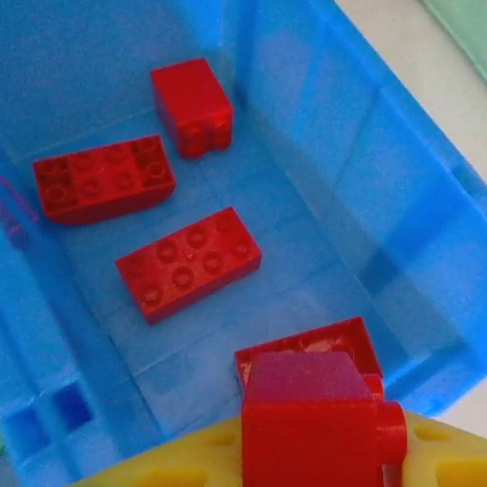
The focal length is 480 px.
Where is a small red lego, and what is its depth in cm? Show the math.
Location: (192, 104)
Edges: (179, 63), (207, 149)
Size in the image = √((207 - 179)² + (149 - 63)²) = 90 px
Physical size ≈ 4.8 cm
Distance = focal length × physical size / size in the image = 480 × 4.8 / 90 = 25.6 cm
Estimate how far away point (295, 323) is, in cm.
24.9
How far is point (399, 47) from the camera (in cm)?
34.0
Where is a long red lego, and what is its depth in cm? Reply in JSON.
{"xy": [322, 442], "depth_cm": 6.6}
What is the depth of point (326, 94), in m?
0.210
